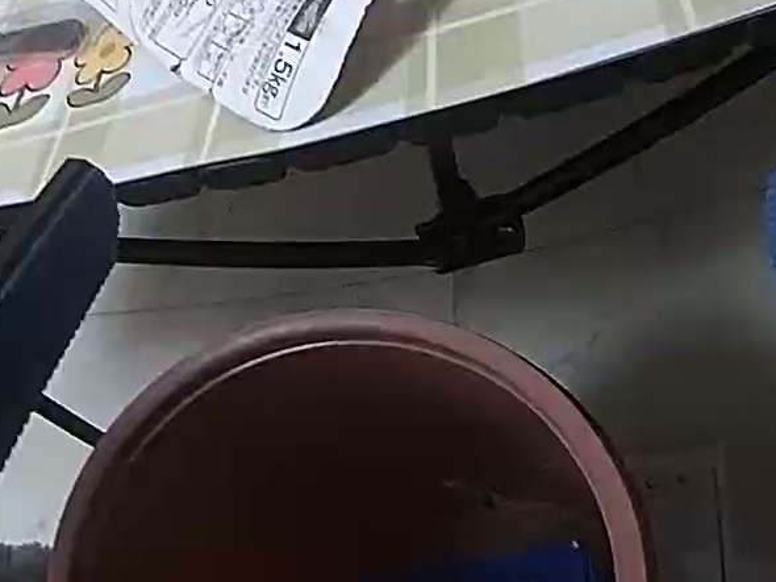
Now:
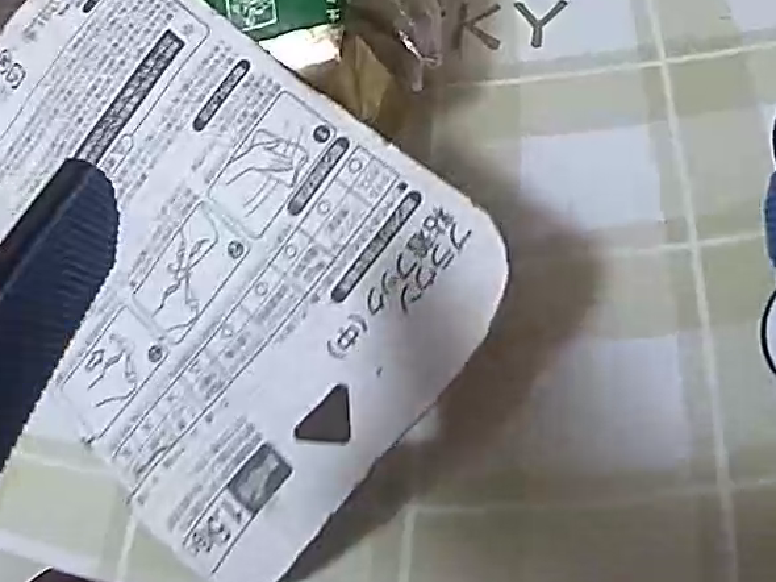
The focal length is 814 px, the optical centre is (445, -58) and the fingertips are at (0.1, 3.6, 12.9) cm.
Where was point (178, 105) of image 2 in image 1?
out of view
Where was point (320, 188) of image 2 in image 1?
out of view
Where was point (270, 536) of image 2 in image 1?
[323, 57]
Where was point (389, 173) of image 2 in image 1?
out of view
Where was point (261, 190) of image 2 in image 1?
out of view
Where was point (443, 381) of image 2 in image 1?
out of view
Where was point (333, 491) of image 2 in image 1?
out of view
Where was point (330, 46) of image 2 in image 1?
out of view
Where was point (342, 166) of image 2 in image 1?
out of view
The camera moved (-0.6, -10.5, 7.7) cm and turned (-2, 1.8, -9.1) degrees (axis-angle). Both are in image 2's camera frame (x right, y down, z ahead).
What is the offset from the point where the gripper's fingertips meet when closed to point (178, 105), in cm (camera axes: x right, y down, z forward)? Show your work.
Match in image 1: out of view, so can't triangulate
Depth by eye ≈ 19.3 cm
Right of the camera ≈ -6.7 cm
Down from the camera ≈ 4.1 cm
From the fingertips = (right, down, depth) - fingertips = (-6.7, 4.1, 19.3) - (0.1, 3.6, 12.9) = (-6.8, 0.5, 6.4) cm
Between the fingers? no
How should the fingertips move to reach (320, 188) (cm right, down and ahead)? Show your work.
Match in image 1: out of view, so can't triangulate
Depth by eye ≈ 17.3 cm
Right of the camera ≈ -2.8 cm
Down from the camera ≈ 5.5 cm
From the fingertips = (right, down, depth) - fingertips = (-2.8, 5.5, 17.3) - (0.1, 3.6, 12.9) = (-2.9, 1.9, 4.4) cm
Between the fingers? no
